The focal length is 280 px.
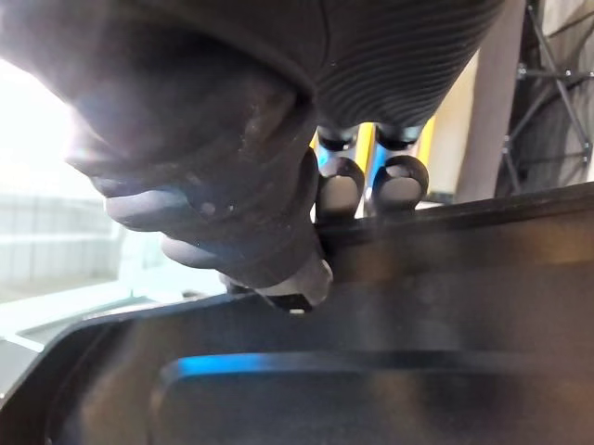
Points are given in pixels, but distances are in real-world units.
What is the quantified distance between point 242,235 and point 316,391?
95 mm

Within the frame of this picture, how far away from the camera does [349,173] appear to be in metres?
0.122

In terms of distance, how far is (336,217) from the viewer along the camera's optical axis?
0.427 feet

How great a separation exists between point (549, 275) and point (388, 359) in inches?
3.10

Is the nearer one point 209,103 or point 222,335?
point 209,103

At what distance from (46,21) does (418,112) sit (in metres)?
0.090

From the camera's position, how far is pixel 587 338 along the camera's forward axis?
0.360 ft

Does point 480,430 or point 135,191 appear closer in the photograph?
point 135,191

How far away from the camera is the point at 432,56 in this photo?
2.41 inches

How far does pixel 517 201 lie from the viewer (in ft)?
0.388

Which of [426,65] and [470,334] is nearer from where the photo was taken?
[426,65]

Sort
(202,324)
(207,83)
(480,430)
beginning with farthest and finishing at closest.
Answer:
1. (202,324)
2. (480,430)
3. (207,83)

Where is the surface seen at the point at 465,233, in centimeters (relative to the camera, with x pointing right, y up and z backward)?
(8.1, 0.0, -12.8)

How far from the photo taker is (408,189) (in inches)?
4.72

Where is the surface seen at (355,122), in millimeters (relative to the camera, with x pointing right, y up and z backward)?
(21, 37, -91)

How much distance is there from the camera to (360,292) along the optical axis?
134 mm

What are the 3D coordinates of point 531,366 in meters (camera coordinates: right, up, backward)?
(0.099, -0.054, -0.112)

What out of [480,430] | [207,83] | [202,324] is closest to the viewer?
[207,83]

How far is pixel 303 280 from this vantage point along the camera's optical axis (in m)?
0.101

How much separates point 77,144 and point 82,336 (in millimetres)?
169

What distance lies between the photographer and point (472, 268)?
126mm

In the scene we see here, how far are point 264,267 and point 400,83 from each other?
0.204 ft

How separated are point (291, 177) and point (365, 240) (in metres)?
0.077
